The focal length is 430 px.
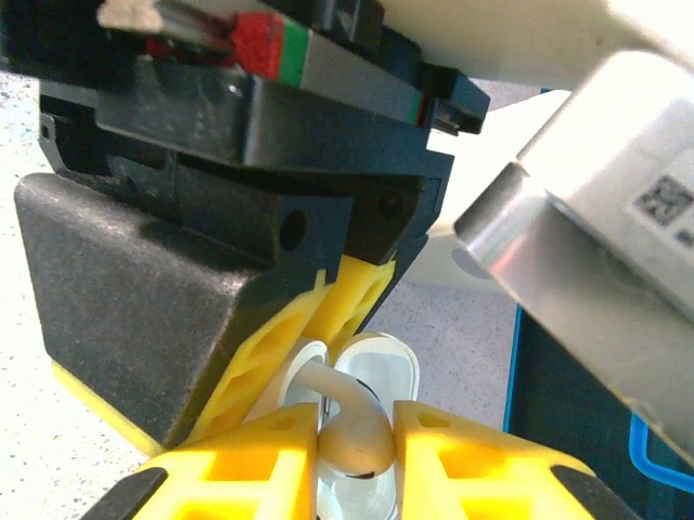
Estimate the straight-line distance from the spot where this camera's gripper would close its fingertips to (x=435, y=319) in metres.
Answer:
0.411

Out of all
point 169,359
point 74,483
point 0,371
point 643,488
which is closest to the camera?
point 169,359

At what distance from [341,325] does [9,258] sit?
24.9cm

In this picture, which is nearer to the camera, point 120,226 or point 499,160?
point 120,226

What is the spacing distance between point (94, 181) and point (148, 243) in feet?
0.077

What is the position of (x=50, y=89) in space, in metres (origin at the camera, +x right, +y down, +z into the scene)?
(-0.053, -0.031, 0.074)

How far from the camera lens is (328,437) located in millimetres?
87

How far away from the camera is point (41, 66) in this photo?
47 millimetres

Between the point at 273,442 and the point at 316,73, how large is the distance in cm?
5.7

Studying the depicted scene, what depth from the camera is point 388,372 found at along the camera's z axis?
11.5 cm

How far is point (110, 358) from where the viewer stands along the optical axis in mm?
70

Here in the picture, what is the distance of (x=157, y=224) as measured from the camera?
6.4cm

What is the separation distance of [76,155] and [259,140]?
5.4cm

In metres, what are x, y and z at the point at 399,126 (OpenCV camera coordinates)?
(0.008, -0.022, 0.067)

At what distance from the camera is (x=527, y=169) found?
0.040 m

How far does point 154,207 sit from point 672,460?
615 mm

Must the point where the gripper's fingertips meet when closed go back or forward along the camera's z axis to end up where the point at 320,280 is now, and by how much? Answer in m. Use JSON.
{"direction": "back", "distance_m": 0.022}

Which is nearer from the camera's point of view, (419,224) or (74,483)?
(419,224)

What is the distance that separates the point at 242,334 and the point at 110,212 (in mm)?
30

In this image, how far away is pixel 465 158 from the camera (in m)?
0.328

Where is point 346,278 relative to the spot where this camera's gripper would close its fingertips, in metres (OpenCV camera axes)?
(-0.002, -0.031, 0.002)

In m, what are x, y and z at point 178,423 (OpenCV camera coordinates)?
(-0.026, 0.025, 0.065)

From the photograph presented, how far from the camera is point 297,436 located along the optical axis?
7.3 cm

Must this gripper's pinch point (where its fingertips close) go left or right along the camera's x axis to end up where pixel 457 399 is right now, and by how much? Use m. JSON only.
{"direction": "right", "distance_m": 0.132}

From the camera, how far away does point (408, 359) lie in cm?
11.5

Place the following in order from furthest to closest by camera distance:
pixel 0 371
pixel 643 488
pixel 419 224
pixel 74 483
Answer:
pixel 643 488 > pixel 74 483 > pixel 0 371 > pixel 419 224

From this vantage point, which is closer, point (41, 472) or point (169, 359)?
point (169, 359)
